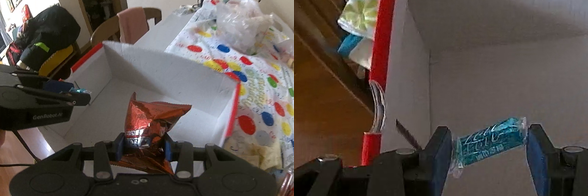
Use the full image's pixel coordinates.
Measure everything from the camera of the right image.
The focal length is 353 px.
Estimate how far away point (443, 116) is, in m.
0.271
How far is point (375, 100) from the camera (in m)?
0.173
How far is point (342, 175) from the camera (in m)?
0.088
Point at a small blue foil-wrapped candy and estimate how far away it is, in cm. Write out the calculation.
Position in the image: (490, 145)
Endpoints: (484, 129), (494, 156)
Size in pixels = √((494 - 484)² + (156 - 129)²) = 29 px
Physical size ≈ 1.2 cm
Depth = focal length · physical size / size in pixels = 353 · 1.2 / 29 = 14.6 cm
